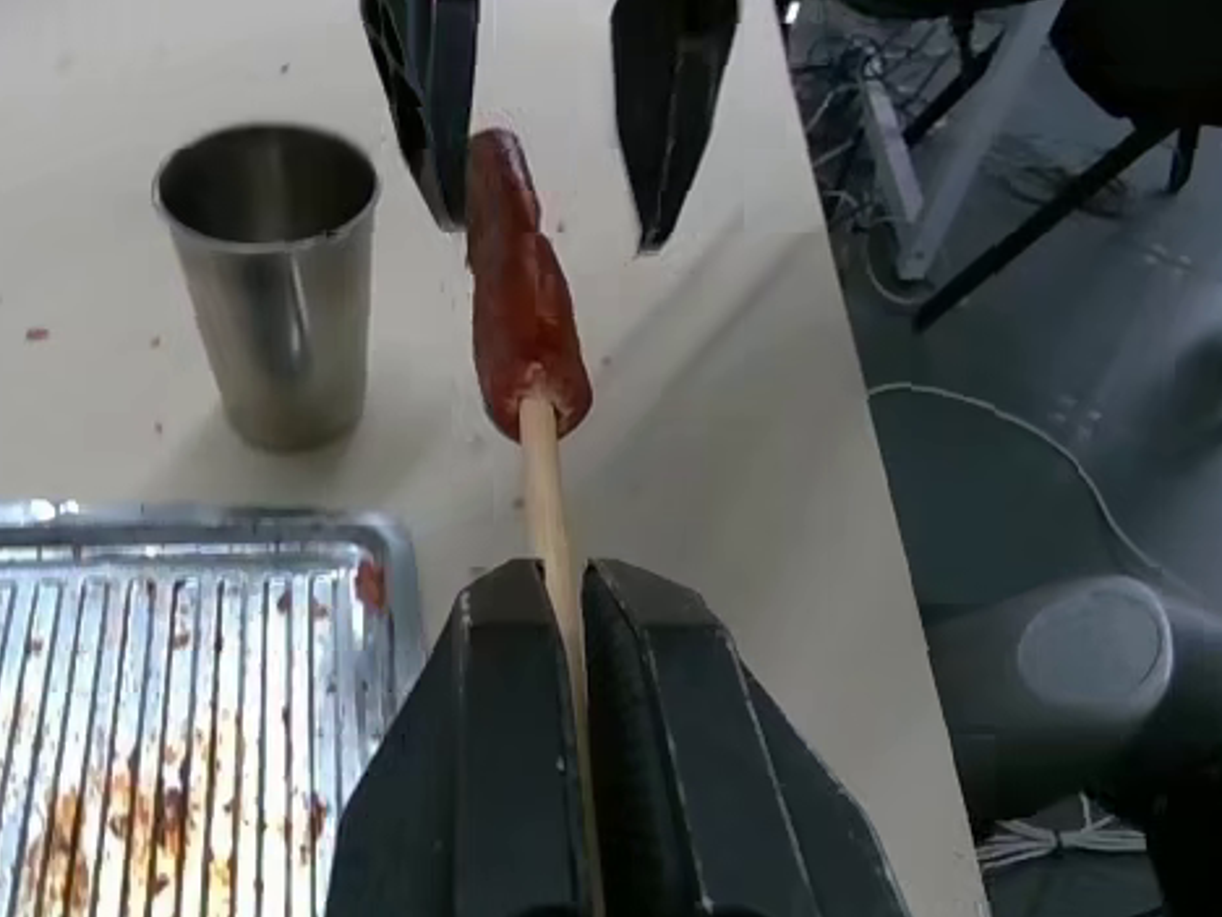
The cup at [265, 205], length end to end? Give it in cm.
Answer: 9.2
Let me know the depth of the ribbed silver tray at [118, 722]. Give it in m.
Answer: 0.257
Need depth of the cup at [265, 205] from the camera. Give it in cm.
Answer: 30.5
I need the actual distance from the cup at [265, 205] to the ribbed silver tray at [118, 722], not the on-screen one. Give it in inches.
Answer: 6.1
